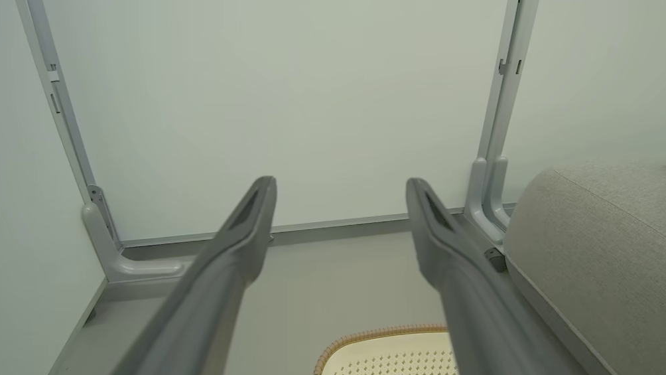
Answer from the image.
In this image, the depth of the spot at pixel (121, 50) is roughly 0.601 m.
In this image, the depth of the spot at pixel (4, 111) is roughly 0.425 m.
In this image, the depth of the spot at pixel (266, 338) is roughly 0.662 m.
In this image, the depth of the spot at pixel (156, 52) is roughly 0.616 m.
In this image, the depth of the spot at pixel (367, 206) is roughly 0.882 m.
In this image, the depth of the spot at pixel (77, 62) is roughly 0.595 m.
